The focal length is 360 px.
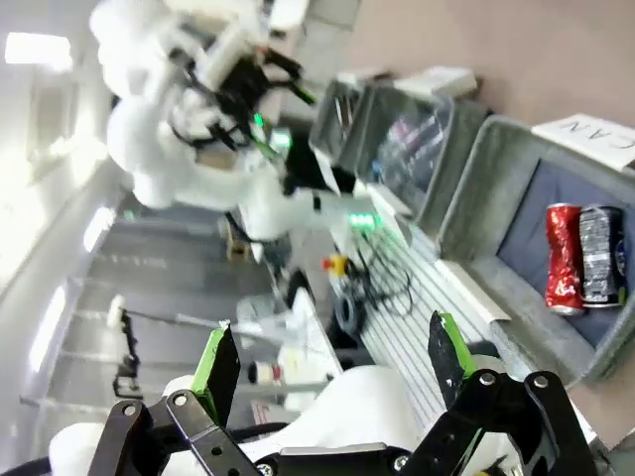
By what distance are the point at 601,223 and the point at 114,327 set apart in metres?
0.781

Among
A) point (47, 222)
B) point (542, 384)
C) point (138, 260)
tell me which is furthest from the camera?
point (138, 260)

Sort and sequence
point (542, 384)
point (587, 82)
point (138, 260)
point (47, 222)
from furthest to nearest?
point (138, 260) > point (47, 222) > point (587, 82) > point (542, 384)

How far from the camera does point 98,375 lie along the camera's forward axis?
8.941ft

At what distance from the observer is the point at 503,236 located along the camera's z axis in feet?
1.580

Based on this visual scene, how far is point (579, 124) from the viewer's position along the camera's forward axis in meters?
0.323

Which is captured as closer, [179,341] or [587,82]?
[587,82]

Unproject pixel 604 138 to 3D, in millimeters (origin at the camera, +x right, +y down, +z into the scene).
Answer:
(304, -112, 283)

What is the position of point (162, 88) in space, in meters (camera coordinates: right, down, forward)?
(-0.201, -0.203, 0.412)

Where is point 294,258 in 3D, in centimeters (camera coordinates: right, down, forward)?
(-21.2, 12.9, 338.9)

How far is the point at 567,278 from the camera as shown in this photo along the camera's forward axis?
1.122ft

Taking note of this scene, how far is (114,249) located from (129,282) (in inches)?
25.94

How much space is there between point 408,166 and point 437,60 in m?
0.248

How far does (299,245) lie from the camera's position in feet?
10.875

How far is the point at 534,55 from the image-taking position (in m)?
0.430

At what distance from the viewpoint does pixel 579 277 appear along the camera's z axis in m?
0.330

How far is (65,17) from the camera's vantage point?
6.831 feet

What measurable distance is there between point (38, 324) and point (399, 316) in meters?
3.097

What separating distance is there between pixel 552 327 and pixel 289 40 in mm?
2122

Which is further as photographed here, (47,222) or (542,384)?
(47,222)

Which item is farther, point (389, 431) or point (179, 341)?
point (179, 341)

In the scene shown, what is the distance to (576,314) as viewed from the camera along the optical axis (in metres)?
0.355

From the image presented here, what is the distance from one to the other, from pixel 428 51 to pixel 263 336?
88.4cm
